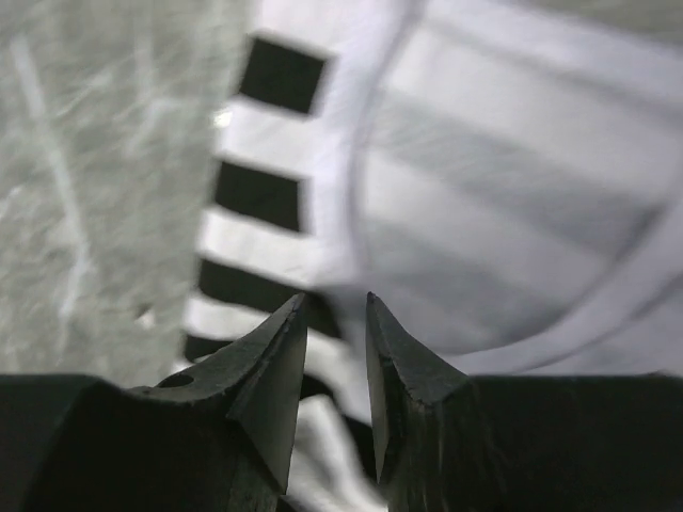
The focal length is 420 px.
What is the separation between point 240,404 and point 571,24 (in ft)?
0.401

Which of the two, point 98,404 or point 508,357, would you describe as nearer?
point 98,404

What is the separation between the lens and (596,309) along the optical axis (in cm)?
13.0

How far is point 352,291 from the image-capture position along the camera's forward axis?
153 millimetres

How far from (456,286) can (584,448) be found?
0.373 ft

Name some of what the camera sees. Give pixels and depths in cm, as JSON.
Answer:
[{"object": "cloth", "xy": [512, 160], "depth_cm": 12.5}]

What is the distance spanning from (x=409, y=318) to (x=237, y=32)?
0.114m

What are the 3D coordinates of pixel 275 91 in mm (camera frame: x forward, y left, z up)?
(140, 25, 55)

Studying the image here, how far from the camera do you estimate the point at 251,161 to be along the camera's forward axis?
0.150 metres

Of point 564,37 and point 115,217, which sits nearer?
point 564,37

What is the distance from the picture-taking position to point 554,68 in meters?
0.114

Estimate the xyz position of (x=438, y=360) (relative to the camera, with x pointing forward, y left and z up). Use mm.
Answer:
(90, -19, -23)

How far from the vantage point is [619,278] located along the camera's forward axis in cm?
12.6

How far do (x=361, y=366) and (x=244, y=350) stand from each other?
76 mm

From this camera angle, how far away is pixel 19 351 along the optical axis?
234mm

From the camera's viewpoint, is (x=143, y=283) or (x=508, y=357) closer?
(x=508, y=357)

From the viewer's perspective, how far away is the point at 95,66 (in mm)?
161

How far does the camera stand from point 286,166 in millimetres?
147
